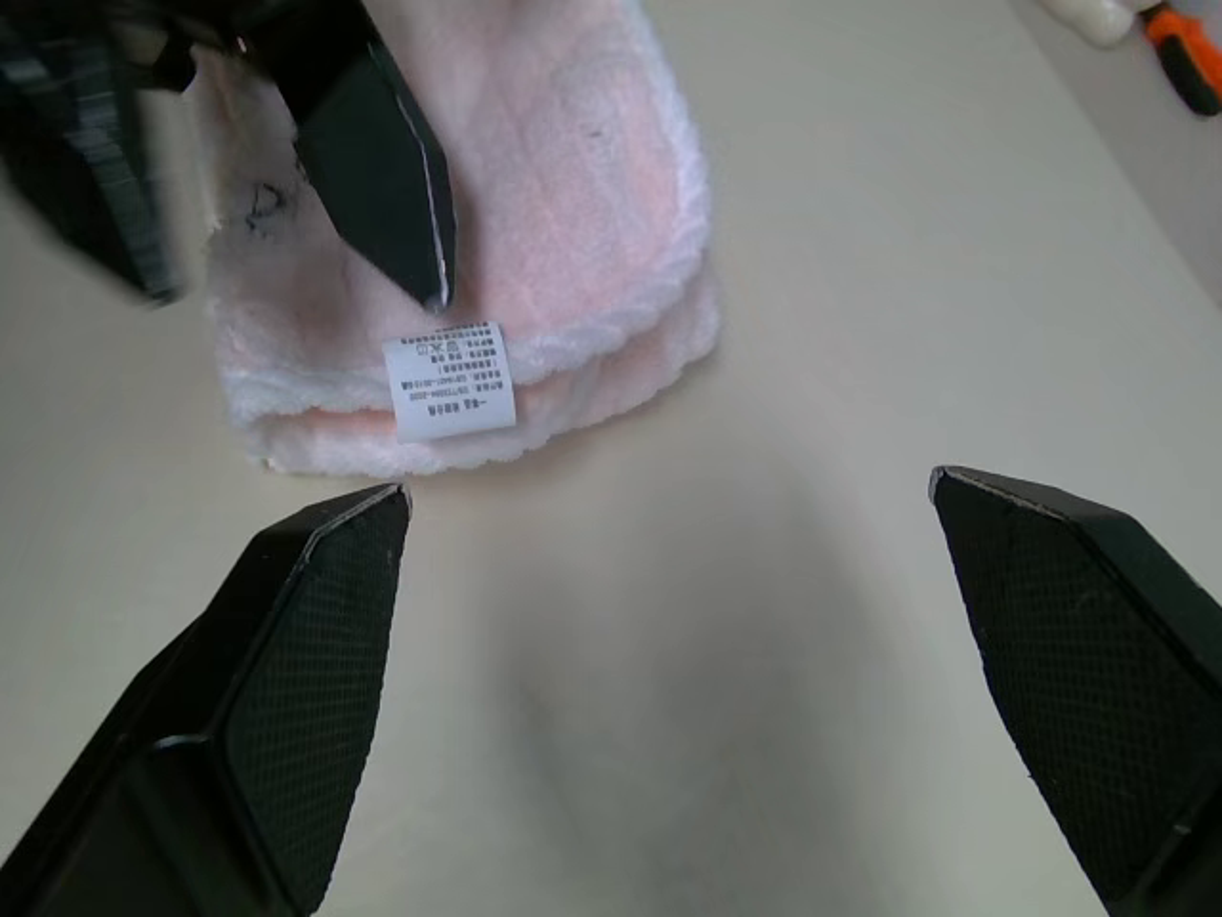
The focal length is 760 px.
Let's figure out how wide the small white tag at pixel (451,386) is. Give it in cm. 2.6
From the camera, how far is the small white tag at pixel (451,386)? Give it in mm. 170
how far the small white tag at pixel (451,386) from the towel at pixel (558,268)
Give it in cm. 5.6
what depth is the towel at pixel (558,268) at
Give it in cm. 20.6
